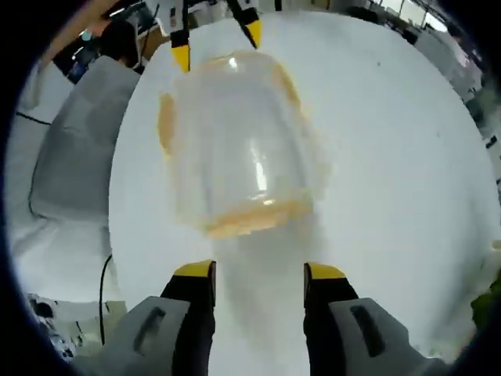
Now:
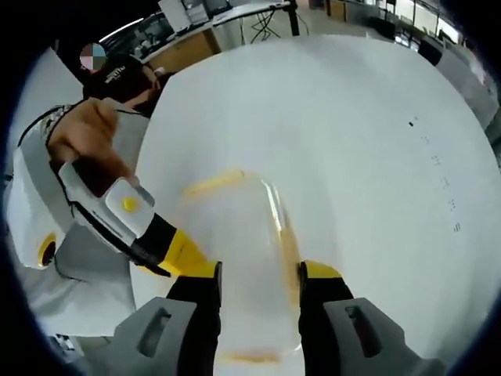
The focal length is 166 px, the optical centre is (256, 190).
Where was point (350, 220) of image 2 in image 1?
[333, 105]
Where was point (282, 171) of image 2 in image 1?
[268, 78]
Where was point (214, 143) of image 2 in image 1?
[204, 72]
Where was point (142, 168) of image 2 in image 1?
[132, 108]
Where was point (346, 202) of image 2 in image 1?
[326, 94]
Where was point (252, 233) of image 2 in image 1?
[245, 118]
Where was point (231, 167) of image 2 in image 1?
[221, 81]
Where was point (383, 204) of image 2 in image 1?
[360, 99]
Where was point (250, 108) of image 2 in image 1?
[235, 50]
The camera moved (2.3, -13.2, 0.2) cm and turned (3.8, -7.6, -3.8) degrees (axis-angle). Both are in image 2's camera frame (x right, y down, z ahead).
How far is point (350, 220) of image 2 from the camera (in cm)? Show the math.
Match in image 1: (333, 105)
Lens distortion: too large to triangulate
Estimated depth ≈ 17.6 cm
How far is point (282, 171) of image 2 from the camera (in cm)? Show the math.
Match in image 1: (268, 78)
Lens distortion: too large to triangulate
Estimated depth ≈ 21.9 cm
